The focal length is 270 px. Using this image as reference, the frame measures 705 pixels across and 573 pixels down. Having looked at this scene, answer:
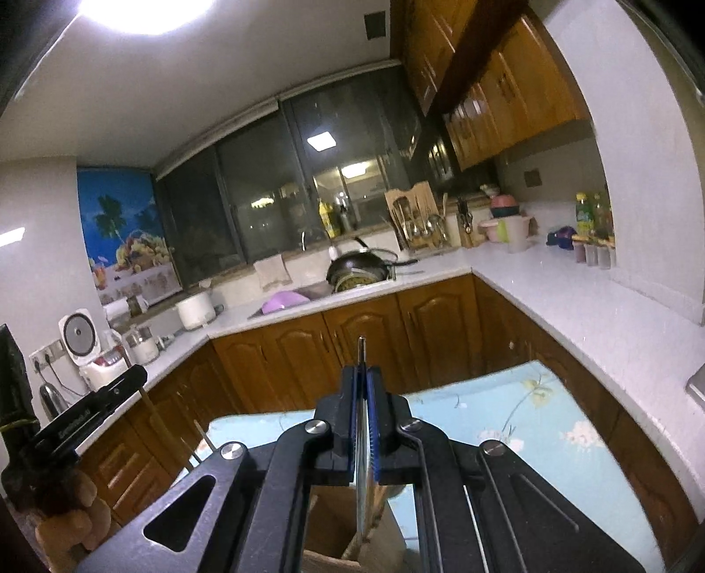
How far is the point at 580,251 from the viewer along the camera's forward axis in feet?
2.129

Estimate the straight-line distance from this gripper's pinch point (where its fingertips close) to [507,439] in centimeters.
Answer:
32.2

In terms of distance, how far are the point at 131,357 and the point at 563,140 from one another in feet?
7.225

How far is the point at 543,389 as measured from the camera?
1.183 feet

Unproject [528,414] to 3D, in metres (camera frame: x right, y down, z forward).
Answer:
(0.267, 0.174, 0.331)

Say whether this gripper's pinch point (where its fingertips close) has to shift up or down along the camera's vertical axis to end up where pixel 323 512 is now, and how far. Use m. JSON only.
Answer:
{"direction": "down", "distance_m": 0.160}

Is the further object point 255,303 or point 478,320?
point 255,303

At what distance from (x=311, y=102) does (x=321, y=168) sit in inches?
20.46

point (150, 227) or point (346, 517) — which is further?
point (150, 227)

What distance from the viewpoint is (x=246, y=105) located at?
1.415 metres

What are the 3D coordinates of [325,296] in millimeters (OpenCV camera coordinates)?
(-146, -26, 1281)

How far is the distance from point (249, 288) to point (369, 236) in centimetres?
86.2

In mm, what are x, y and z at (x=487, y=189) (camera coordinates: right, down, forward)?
(797, -687, 1415)

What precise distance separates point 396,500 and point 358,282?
0.971m

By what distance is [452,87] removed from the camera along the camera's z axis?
0.925 m

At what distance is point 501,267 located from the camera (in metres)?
0.895

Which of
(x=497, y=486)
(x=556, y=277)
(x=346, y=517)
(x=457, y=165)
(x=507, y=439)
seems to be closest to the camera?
(x=497, y=486)

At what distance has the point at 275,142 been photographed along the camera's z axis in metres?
1.563

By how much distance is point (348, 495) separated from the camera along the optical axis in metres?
0.185

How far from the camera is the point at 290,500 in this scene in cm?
4.6

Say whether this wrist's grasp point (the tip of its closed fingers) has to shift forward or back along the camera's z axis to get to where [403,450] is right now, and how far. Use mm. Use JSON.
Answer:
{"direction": "back", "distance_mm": 61}

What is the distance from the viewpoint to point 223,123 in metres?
1.501

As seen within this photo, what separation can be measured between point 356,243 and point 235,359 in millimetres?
908

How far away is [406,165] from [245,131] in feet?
3.838

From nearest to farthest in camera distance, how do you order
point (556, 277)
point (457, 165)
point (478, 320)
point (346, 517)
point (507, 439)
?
point (346, 517), point (507, 439), point (556, 277), point (478, 320), point (457, 165)

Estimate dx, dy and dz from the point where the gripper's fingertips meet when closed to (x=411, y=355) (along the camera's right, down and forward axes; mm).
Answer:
(241, 201, 1040)

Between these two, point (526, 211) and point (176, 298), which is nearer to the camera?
point (526, 211)
